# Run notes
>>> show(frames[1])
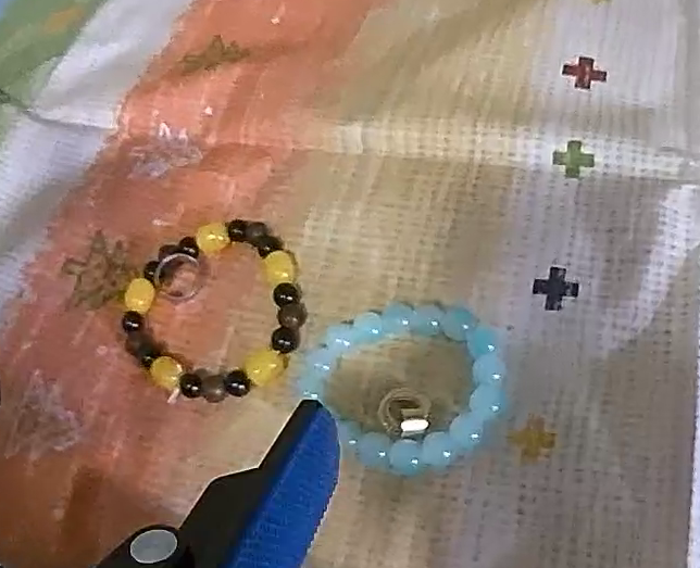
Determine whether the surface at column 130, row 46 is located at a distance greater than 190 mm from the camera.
Yes.
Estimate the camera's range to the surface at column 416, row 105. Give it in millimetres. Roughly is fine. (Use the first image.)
Roughly 285 mm from the viewpoint.
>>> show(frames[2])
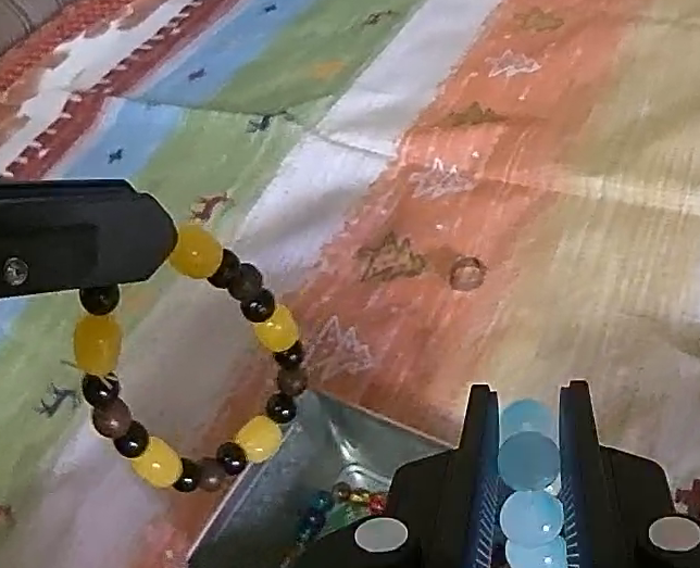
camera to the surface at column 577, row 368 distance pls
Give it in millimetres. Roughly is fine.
306 mm, roughly.
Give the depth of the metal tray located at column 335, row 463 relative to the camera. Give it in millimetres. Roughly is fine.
282 mm or so.
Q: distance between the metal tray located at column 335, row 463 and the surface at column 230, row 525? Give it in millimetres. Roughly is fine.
Straight line: 61 mm.
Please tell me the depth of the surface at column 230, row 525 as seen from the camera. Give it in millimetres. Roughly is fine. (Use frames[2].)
Around 236 mm.
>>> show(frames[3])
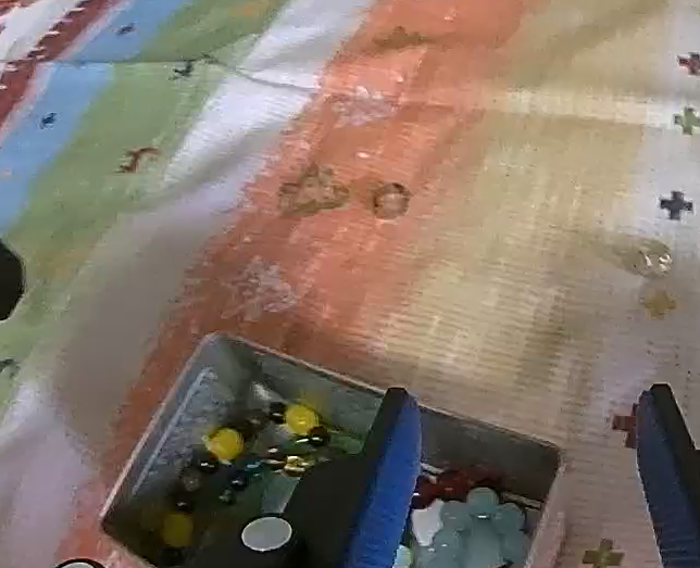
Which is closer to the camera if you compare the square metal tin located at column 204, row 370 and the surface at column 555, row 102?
The square metal tin located at column 204, row 370 is closest.
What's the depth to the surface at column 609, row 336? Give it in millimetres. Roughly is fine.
Maybe 270 mm.
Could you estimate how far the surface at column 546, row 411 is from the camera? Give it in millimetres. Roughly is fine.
That's 263 mm.
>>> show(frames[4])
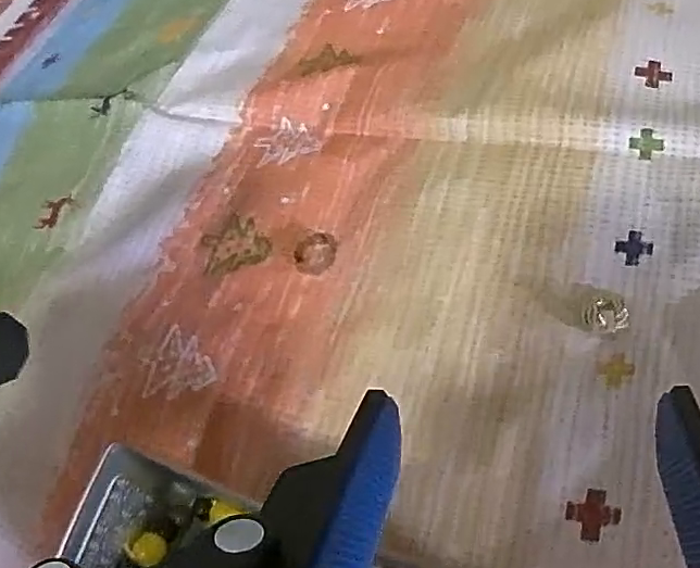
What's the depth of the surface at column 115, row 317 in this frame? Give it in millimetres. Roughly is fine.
I'd say 324 mm.
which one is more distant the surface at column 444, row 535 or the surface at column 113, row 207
I think the surface at column 113, row 207.
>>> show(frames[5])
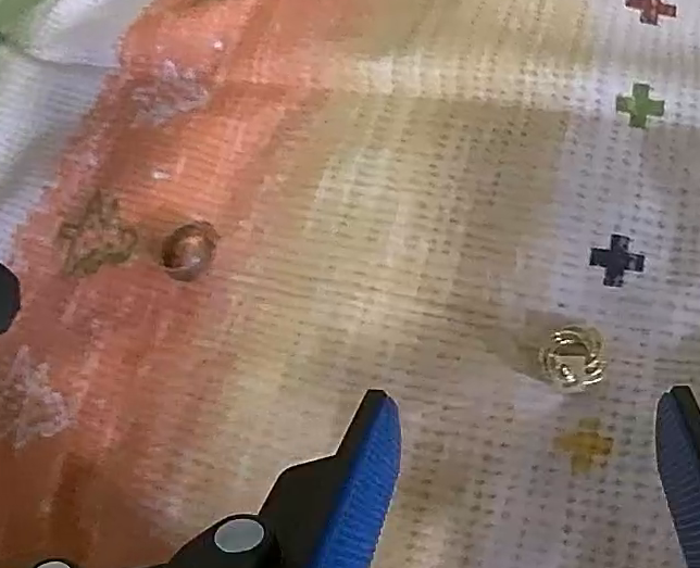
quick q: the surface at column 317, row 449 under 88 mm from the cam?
No.
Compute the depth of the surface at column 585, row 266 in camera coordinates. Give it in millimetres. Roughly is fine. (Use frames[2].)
Around 341 mm.
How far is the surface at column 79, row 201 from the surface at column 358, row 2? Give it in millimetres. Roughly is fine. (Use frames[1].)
My estimate is 174 mm.
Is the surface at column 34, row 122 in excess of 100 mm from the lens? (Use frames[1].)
Yes.
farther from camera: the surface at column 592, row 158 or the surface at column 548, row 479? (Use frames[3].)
The surface at column 592, row 158.
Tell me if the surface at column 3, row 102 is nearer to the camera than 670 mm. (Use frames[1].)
Yes.
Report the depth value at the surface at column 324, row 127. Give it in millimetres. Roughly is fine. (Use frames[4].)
It's roughly 358 mm from the lens.
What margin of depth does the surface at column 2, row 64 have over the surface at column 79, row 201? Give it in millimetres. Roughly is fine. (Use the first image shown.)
Approximately 75 mm.
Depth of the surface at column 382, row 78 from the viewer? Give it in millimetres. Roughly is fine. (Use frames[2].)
That's 491 mm.
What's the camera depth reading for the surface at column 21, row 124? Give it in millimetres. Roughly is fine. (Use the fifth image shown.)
The camera is 284 mm from the surface at column 21, row 124.
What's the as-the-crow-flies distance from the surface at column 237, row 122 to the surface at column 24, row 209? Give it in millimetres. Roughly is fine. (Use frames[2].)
Around 395 mm.
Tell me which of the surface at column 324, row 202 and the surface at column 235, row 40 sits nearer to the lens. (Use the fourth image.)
That's the surface at column 324, row 202.
